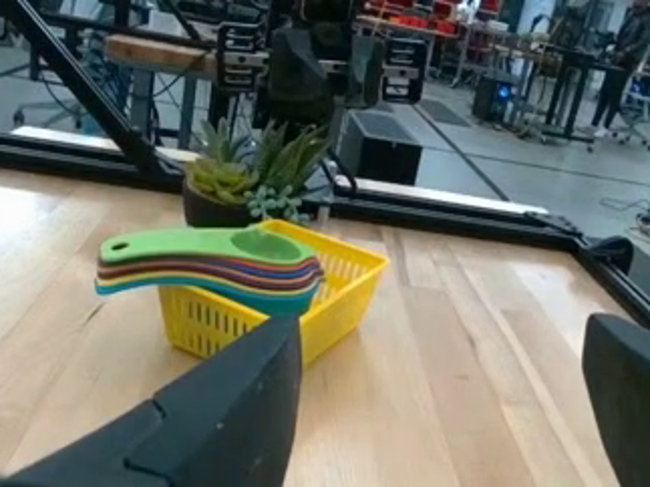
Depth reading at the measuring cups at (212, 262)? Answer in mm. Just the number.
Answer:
413
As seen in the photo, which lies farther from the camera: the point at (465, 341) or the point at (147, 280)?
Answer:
point at (465, 341)
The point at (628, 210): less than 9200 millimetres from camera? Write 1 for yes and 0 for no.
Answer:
1
